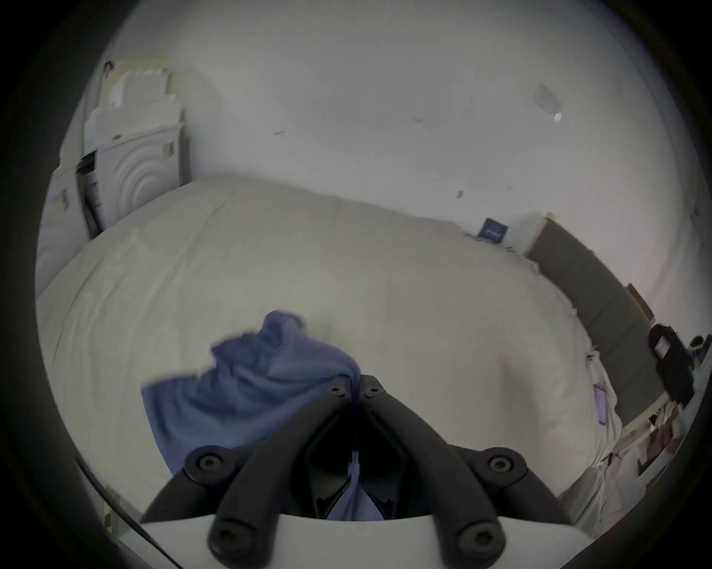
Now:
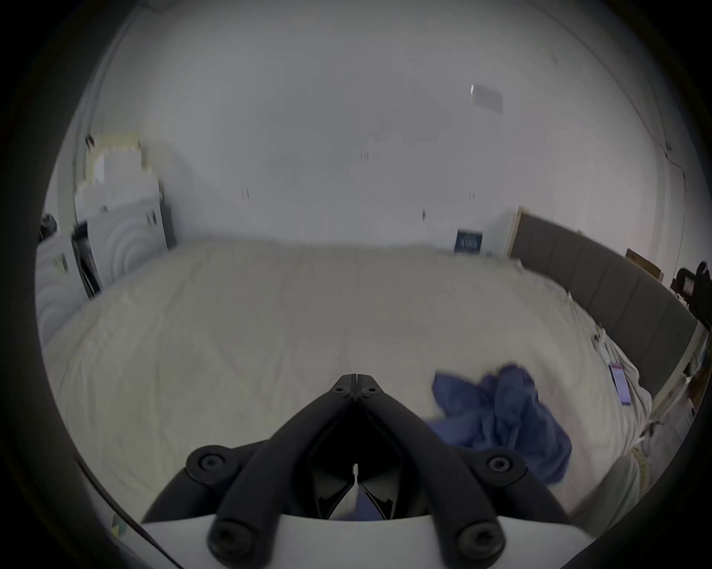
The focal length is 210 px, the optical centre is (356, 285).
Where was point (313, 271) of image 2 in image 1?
[352, 230]
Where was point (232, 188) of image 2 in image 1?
[265, 127]
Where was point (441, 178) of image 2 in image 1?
[484, 165]
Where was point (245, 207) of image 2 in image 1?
[276, 148]
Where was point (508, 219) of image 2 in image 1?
[534, 221]
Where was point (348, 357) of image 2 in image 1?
[400, 329]
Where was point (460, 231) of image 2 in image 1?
[488, 220]
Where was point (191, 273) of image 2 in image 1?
[215, 213]
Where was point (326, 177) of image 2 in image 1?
[371, 135]
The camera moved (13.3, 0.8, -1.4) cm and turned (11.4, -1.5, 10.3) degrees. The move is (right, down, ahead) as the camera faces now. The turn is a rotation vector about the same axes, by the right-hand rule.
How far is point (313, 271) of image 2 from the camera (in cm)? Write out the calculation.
Same point in image 1: (352, 230)
Lens distortion: small
Corrected for the turn = (352, 230) rotated by (-11.4, 1.5, -10.3) degrees = (352, 274)
Parallax in x = 352 - 313 = 39 px
Pixels from centre = 352 - 356 = -4 px
Depth = (focal length * move right - pixels from centre * move ahead) / parallax = (210 * 13.3 - (-4) * (-1.4)) / 39 = (2793 - 5.6) / 39 = 2787.4 / 39 = 71.5 cm
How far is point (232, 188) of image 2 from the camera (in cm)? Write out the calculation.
Same point in image 1: (265, 127)
Lens distortion: too large to triangulate
Depth by eye: about 96.0 cm
